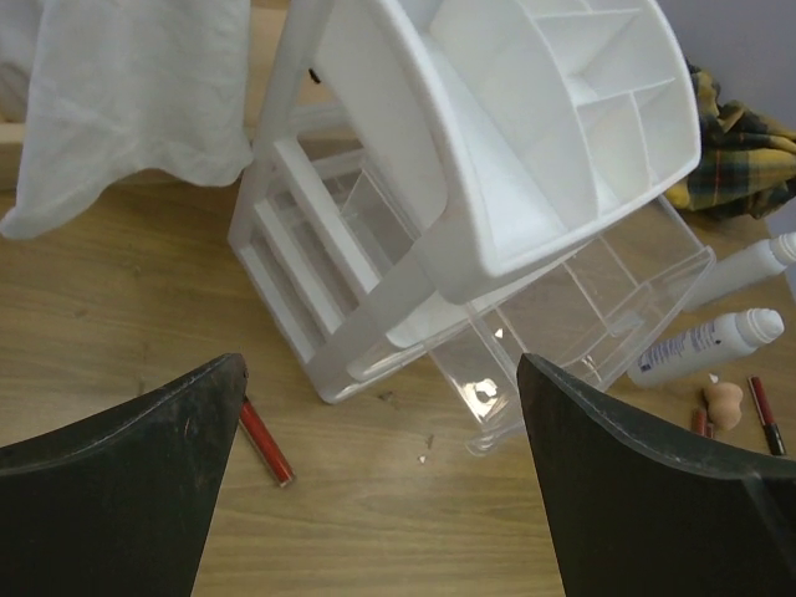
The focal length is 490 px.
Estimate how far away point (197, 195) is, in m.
0.413
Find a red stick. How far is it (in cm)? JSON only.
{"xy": [253, 423], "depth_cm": 34.8}
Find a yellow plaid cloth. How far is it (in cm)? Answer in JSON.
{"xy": [744, 174], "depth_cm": 68.3}
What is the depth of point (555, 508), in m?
0.117
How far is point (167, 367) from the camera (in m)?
0.349
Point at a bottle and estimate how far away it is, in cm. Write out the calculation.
Position in the image: (730, 336)
Opposite edges: (697, 325), (711, 366)
Size in pixels = √((711 - 697)² + (366 - 325)²) = 43 px
True size ≈ 4.1 cm
Distance from the camera = focal length · true size / size in pixels = 490 · 4.1 / 43 = 46.7 cm
